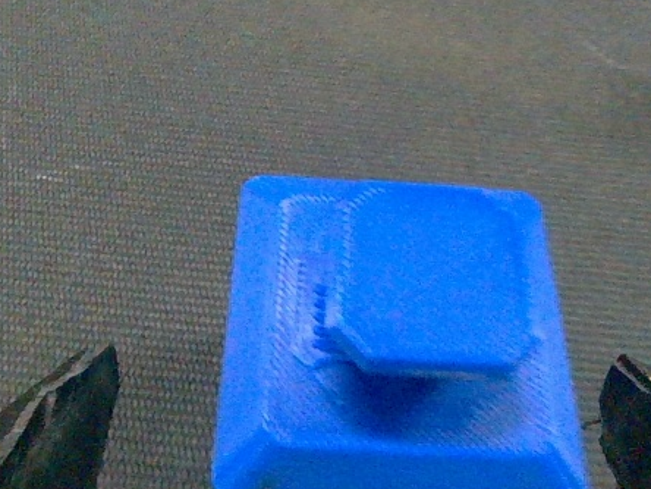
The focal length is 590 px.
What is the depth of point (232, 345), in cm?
8.5
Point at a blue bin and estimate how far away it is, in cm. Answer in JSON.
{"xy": [346, 401], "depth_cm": 7.2}
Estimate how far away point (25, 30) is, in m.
0.203
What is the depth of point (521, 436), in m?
0.072
